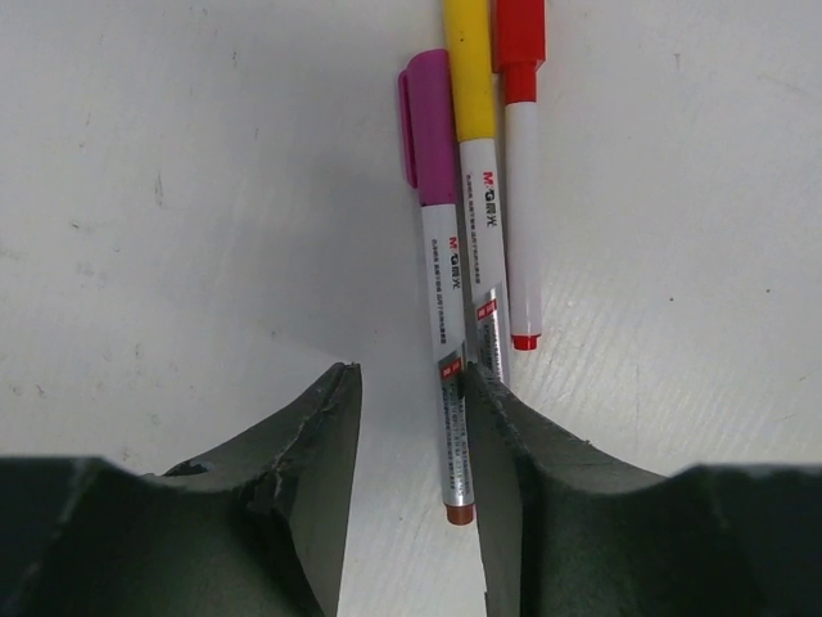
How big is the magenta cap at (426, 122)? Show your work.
Physical span: about 4.0 cm
Edges: (421, 54), (434, 203)
Span in the image = sqrt((434 - 421)^2 + (203 - 54)^2) = 150 px
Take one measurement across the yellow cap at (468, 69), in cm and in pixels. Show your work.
Physical span: about 1.1 cm
Edges: (451, 70), (491, 68)
Span in the image = sqrt((491 - 451)^2 + (70 - 68)^2) = 40 px
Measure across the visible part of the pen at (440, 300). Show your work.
Physical span: about 14.0 cm
Edges: (421, 52), (459, 524)
Span in the image = sqrt((459 - 421)^2 + (524 - 52)^2) = 474 px
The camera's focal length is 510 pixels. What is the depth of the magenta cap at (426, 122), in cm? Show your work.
Distance = focal length * physical span / span in the image = 510 * 4.0 / 150 = 13.6 cm
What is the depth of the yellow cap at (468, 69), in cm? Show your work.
Distance = focal length * physical span / span in the image = 510 * 1.1 / 40 = 14.0 cm
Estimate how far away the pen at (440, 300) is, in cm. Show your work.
Distance = focal length * physical span / span in the image = 510 * 14.0 / 474 = 15.1 cm
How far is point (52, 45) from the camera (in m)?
0.144
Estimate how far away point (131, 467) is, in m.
0.162
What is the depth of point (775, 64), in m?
0.148
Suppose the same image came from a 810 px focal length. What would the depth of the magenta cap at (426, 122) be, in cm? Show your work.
Distance = focal length * physical span / span in the image = 810 * 4.0 / 150 = 21.6 cm
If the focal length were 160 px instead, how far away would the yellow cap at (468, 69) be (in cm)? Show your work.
Distance = focal length * physical span / span in the image = 160 * 1.1 / 40 = 4.4 cm
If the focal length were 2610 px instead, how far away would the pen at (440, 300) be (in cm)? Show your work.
Distance = focal length * physical span / span in the image = 2610 * 14.0 / 474 = 77.1 cm
